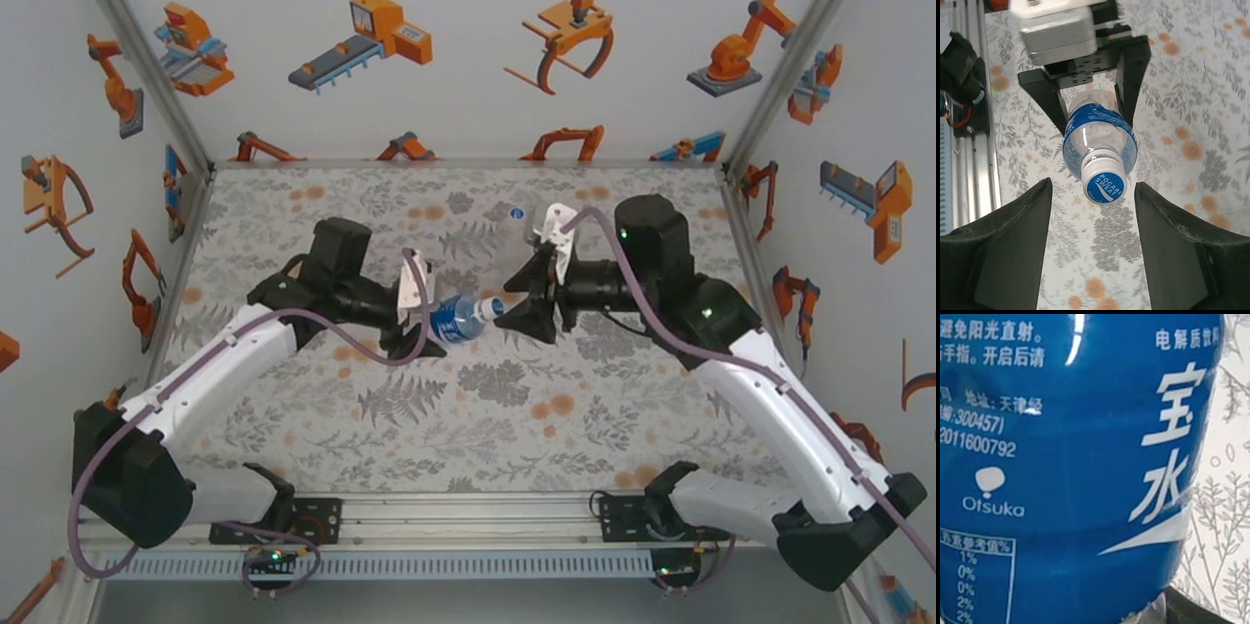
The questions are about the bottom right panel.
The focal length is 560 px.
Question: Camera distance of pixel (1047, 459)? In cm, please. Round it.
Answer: Around 6cm.

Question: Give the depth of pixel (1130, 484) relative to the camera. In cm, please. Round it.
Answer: Roughly 7cm from the viewpoint.

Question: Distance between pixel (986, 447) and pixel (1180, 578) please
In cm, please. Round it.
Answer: Estimated: 29cm.

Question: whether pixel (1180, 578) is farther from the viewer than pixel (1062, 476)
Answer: yes

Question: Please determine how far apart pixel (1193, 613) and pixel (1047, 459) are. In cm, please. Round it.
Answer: Looks like 5cm.

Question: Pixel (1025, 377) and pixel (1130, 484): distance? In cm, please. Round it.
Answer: ~2cm

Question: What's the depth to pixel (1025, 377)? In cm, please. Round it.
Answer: Estimated at 6cm.

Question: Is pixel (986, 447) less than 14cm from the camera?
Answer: yes

